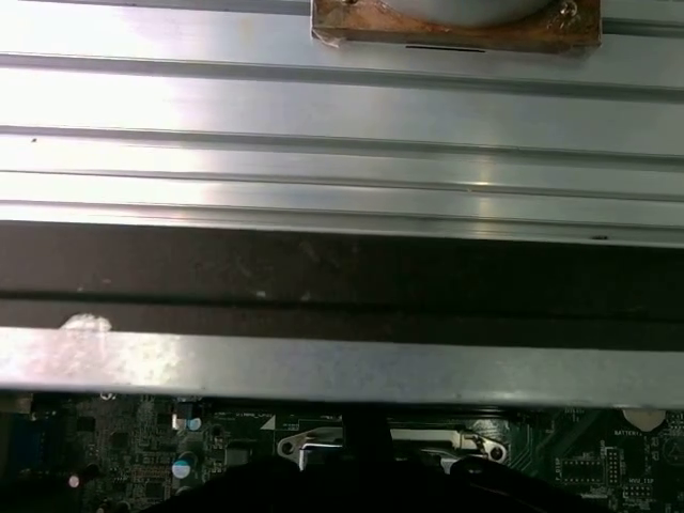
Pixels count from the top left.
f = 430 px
Give me the depth of the surface at (119, 107).
A. 15.8 cm
B. 22.6 cm
B
If I'm looking through this camera, how far away is the surface at (467, 43)?
A. 9.1 cm
B. 5.7 cm
C. 14.5 cm
D. 23.2 cm
D
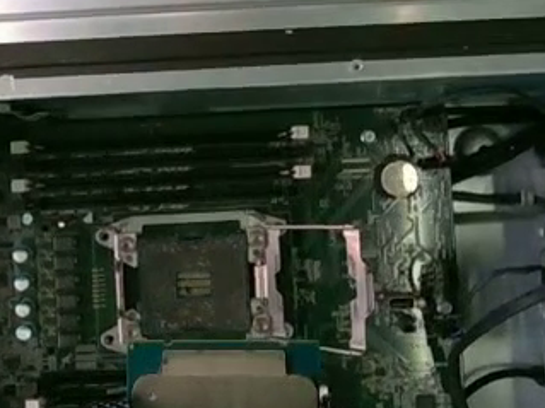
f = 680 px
Give me the depth of the open socket at (195, 284).
A. 103.2 cm
B. 61.5 cm
C. 36.6 cm
C
If I'm looking through this camera, how far away is the surface at (164, 67)?
A. 33.2 cm
B. 21.7 cm
B
